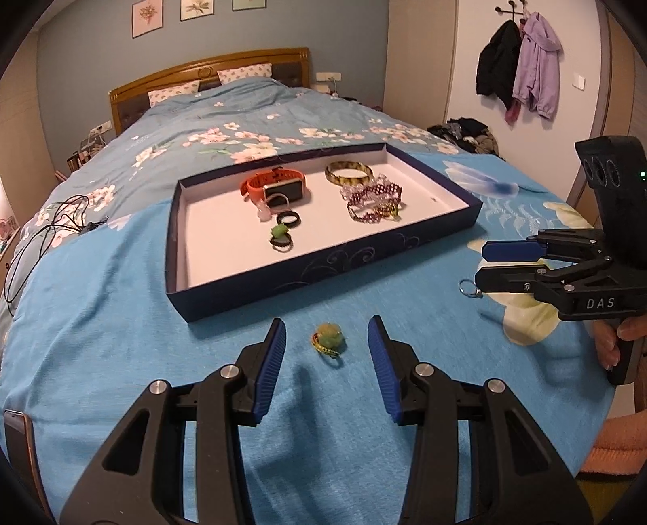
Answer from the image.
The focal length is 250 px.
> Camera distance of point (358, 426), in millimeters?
111 millimeters
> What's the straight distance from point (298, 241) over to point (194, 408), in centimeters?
16.9 centimeters
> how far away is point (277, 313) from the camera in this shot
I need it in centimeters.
16.5 centimeters
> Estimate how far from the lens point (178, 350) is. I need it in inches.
5.4 inches
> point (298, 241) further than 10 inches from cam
no
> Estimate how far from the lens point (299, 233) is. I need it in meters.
0.225 meters
